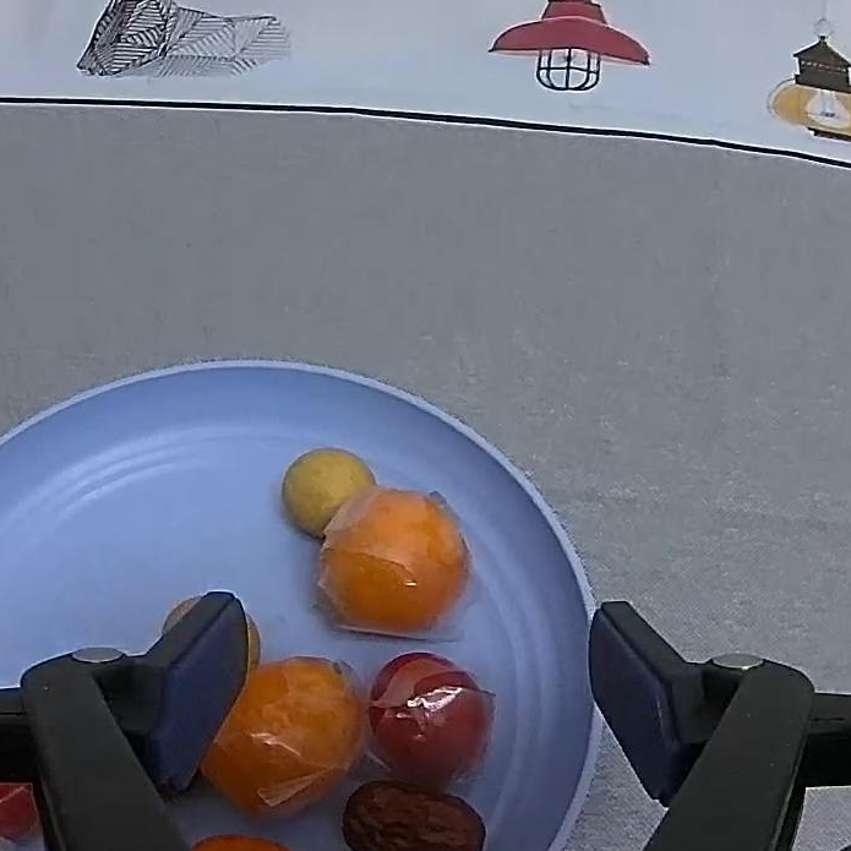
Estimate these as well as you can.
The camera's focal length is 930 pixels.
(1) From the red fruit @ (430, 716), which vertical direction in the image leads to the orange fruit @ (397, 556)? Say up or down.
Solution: Up
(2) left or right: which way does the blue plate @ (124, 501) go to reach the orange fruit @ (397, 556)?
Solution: Right
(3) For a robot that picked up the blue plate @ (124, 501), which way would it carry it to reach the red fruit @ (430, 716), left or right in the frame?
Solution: Right
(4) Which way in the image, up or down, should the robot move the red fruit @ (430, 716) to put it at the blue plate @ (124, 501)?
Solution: Up
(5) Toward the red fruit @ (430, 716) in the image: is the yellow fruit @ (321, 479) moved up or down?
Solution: Down
